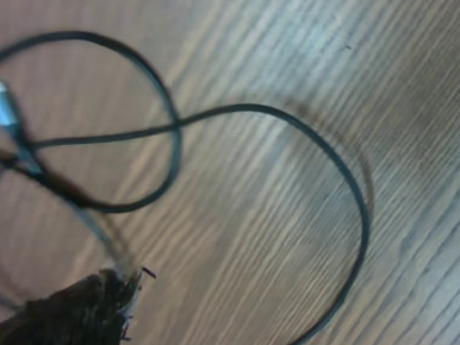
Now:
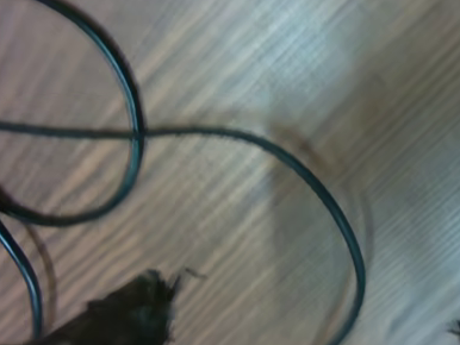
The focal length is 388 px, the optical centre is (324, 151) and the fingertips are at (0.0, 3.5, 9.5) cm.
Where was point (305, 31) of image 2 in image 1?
[289, 23]
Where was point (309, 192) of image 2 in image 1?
[314, 144]
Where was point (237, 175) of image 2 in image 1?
[255, 143]
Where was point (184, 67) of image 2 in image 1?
[200, 67]
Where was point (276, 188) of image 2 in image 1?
[287, 148]
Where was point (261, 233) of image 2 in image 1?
[282, 189]
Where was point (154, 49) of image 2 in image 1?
[177, 58]
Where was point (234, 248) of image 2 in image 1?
[263, 205]
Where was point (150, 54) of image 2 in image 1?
[174, 62]
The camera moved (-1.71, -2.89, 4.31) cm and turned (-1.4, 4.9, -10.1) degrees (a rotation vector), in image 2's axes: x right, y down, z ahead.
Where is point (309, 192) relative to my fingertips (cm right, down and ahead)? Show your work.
Match in image 1: (314, 144)
Lens distortion: small
Corrected for the turn = (314, 144) rotated by (1.4, -4.9, 10.1) degrees = (283, 130)
Disparity in y = 130 - 192 = -62 px
Pixels from centre = 130 - 151 = -21 px
Depth = (focal length × move down - pixels from centre × move ahead) / disparity = (388 × (-2.89) - (-21) × 4.31) / (-62) = (-1121.32 - (-90.51)) / (-62) = -1030.81 / (-62) = 16.6 cm
Right of the camera = (x - centre x) × depth / focal length = (309 - 324) × 16.6 / 388 = -0.6 cm
Down from the camera = (y - centre y) × depth / focal length = (192 - 151) × 16.6 / 388 = 1.8 cm
Offset = (right, down, depth) - fingertips = (-0.6, 1.8, 16.6) - (0.0, 3.5, 9.5) = (-0.6, -1.7, 7.1) cm
Would the fingertips close on that exact spot? no
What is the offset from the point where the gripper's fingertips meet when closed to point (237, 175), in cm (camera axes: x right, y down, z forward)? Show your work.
Match in image 1: (255, 143)
Lens distortion: small
Corrected for the turn = (255, 143) rotated by (1.4, -4.9, 10.1) degrees = (224, 118)
Disparity in y = 118 - 175 = -57 px
Pixels from centre = 118 - 151 = -33 px
Depth = (focal length × move down - pixels from centre × move ahead) / disparity = (388 × (-2.89) - (-33) × 4.31) / (-57) = (-1121.32 - (-142.23)) / (-57) = -979.09 / (-57) = 17.2 cm
Right of the camera = (x - centre x) × depth / focal length = (237 - 324) × 17.2 / 388 = -3.9 cm
Down from the camera = (y - centre y) × depth / focal length = (175 - 151) × 17.2 / 388 = 1.1 cm
Offset = (right, down, depth) - fingertips = (-3.9, 1.1, 17.2) - (0.0, 3.5, 9.5) = (-3.9, -2.4, 7.7) cm
Would the fingertips close on that exact spot? no
